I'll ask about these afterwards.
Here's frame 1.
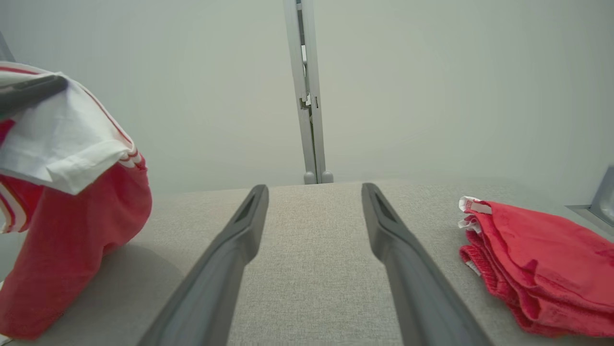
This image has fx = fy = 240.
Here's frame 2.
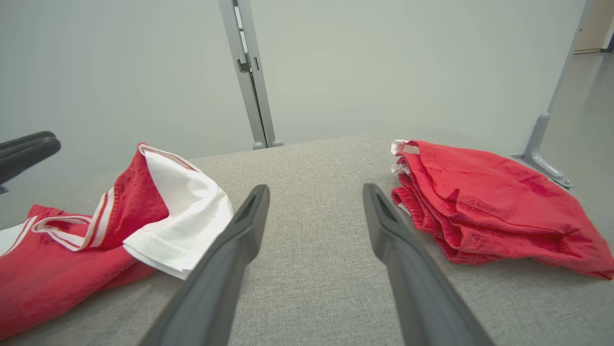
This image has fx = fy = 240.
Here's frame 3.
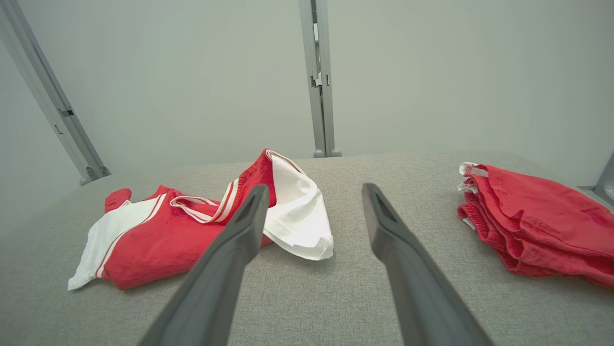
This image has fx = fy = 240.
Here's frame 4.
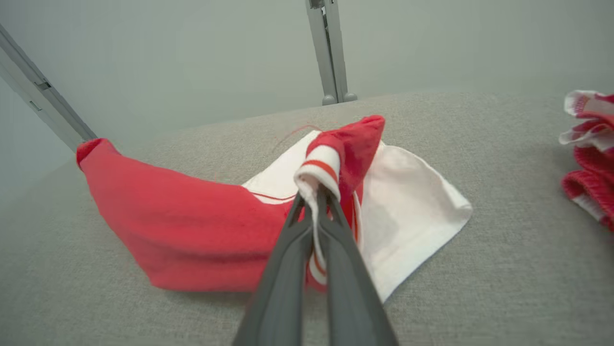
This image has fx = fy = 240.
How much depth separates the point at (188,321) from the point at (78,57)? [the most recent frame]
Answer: Looks like 574 mm.
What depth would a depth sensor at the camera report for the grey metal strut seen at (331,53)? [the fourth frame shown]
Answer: Maybe 656 mm.
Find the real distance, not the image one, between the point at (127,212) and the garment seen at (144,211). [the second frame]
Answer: The distance is about 15 mm.
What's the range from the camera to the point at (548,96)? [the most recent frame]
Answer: About 271 mm from the camera.
